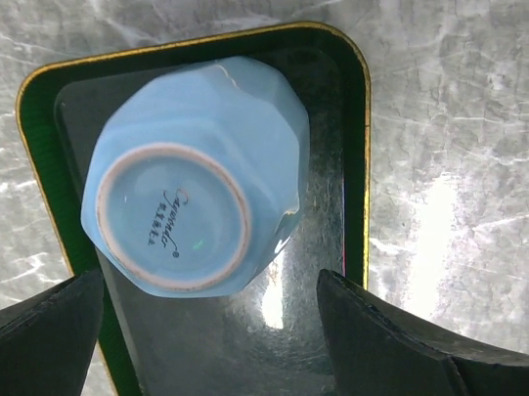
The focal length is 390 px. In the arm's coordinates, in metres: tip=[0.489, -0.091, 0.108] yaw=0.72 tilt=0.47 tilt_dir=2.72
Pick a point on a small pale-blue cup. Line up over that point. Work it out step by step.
Small pale-blue cup: pixel (198, 180)
Spot straight below the gripper: (247, 198)
Offset right in the image ≈ 0.005 m (measured parallel to the ground, though from here the point appears left of the landing spot)
Offset up in the image ≈ 0.049 m
Image right, in the arm's axes = (cos(yaw), sin(yaw)) = (cos(0.72), sin(0.72)) = (0.752, 0.659)
Image up, in the arm's axes = (-sin(yaw), cos(yaw)) = (-0.659, 0.752)
Move = offset right · image right + offset up · image up = 0.005 · (0.752, 0.659) + 0.049 · (-0.659, 0.752) = (-0.029, 0.040) m
New position = tip + move = (0.489, -0.091) + (-0.029, 0.040) = (0.460, -0.051) m
Distance to move = √((-0.029)² + 0.040²) = 0.049 m
Lined up before the move (within 0.02 m)? 0.049 ≥ 0.02, so no
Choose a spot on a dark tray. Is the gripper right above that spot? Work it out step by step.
Dark tray: pixel (223, 380)
Spot straight below the gripper: (247, 198)
Offset right in the image ≈ -0.016 m
Offset up in the image ≈ -0.151 m
Image right, in the arm's axes = (cos(yaw), sin(yaw)) = (cos(0.72), sin(0.72)) = (0.752, 0.659)
Image up, in the arm's axes = (-sin(yaw), cos(yaw)) = (-0.659, 0.752)
Move = offset right · image right + offset up · image up = -0.016 · (0.752, 0.659) + (-0.151) · (-0.659, 0.752) = (0.087, -0.124) m
New position = tip + move = (0.489, -0.091) + (0.087, -0.124) = (0.576, -0.215) m
Distance to move = √(0.087² + (-0.124)²) = 0.151 m
Lined up (within 0.02 m)? 0.151 ≥ 0.02, so no
